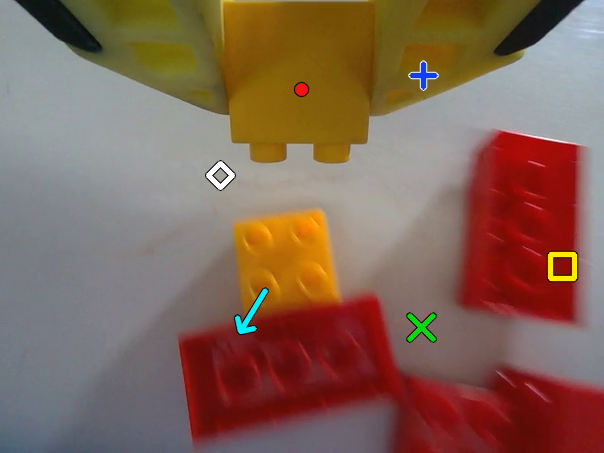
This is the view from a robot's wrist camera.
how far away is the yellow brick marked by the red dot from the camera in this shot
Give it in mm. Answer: 84 mm
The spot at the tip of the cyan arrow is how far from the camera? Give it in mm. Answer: 116 mm
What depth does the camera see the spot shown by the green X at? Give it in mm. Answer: 139 mm
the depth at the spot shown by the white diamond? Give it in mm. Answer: 151 mm
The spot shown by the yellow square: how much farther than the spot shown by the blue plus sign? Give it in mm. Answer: 51 mm
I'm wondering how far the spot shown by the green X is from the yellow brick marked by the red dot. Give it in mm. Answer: 99 mm
